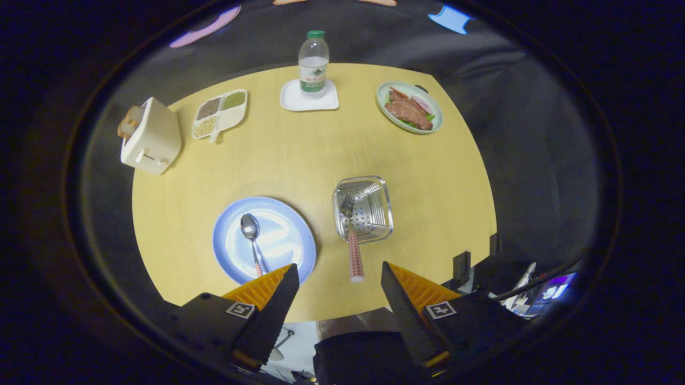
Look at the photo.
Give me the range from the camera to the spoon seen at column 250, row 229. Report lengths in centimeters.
The spoon seen at column 250, row 229 is at a depth of 29.2 cm.
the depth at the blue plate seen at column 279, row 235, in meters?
The blue plate seen at column 279, row 235 sits 0.312 m from the camera.
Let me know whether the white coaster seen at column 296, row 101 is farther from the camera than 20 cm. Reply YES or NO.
YES
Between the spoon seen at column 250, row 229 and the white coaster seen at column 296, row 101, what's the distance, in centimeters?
Straight-line distance, the spoon seen at column 250, row 229 to the white coaster seen at column 296, row 101: 35.5 cm.
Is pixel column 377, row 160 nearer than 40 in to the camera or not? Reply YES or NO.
YES
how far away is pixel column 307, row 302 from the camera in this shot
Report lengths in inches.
From the viewpoint of this photo, pixel column 307, row 302 is 12.1 in away.
